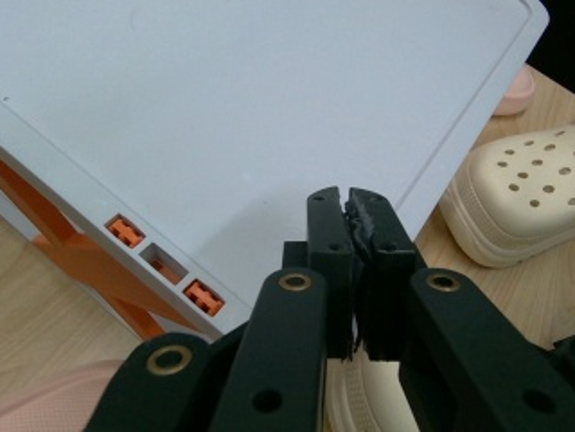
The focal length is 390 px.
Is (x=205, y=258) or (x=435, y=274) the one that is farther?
(x=205, y=258)

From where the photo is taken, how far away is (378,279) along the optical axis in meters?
0.077

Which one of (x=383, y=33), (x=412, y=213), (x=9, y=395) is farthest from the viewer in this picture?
(x=9, y=395)

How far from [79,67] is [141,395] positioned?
0.114m

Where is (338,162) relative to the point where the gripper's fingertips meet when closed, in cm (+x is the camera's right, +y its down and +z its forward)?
(0.2, -2.4, 1.7)

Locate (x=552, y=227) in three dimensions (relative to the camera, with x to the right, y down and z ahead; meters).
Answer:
(0.201, 0.009, 0.285)

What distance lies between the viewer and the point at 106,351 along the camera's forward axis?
0.242m

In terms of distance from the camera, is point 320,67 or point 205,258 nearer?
point 205,258

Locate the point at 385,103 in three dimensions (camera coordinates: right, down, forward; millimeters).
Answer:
(37, -43, 147)

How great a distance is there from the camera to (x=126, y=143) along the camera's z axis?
0.382 feet

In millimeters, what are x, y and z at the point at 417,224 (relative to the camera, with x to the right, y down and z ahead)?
(41, 3, 119)

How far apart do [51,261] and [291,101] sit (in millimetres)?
212

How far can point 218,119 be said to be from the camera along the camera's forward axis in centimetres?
12.8

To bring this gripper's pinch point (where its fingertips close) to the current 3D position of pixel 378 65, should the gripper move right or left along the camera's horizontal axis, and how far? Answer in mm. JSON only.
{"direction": "right", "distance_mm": 22}

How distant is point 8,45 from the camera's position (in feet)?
0.410

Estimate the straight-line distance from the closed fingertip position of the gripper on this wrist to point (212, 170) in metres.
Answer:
0.043

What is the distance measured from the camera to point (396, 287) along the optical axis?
77mm

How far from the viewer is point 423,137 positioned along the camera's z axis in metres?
0.141

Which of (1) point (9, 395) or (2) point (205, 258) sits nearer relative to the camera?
(2) point (205, 258)

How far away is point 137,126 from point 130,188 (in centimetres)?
2.2

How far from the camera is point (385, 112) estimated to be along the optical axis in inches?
5.67

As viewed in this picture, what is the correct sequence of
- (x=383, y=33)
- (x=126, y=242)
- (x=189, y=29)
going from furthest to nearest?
1. (x=383, y=33)
2. (x=189, y=29)
3. (x=126, y=242)

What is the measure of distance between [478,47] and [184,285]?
170 mm

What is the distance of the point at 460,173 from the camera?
12.30 inches

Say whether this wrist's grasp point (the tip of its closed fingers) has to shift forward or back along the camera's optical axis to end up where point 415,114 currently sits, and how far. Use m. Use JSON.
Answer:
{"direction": "forward", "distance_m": 0.035}

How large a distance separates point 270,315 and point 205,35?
0.120m

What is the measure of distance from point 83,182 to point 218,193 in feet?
0.116
